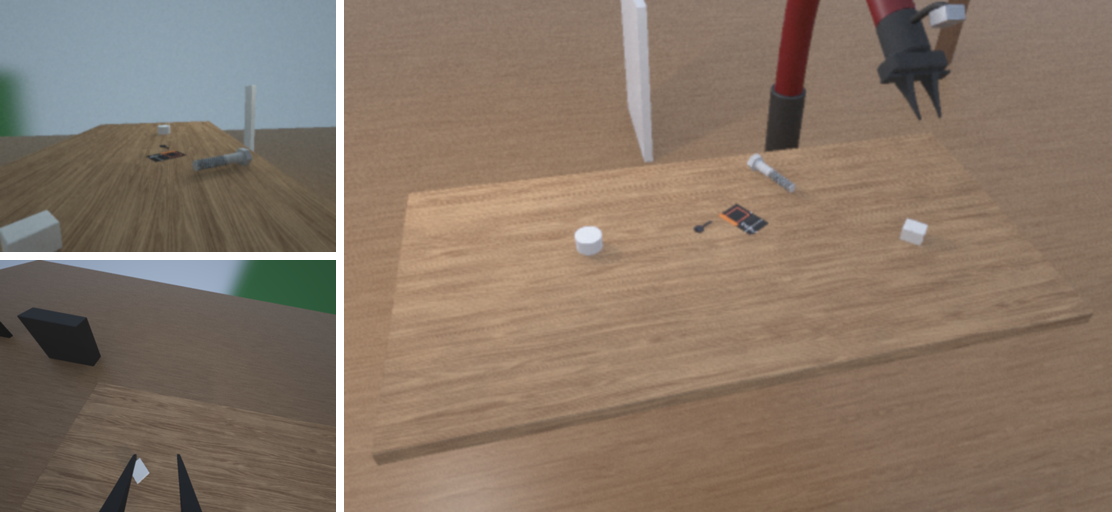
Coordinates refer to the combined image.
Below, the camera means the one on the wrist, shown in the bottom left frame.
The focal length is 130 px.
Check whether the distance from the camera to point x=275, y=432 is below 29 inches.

yep

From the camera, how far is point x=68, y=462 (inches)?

13.2 inches

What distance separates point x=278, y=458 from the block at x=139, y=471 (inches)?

16.0 inches

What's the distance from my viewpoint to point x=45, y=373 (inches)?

54.8 inches

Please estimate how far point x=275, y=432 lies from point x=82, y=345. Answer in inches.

61.8 inches

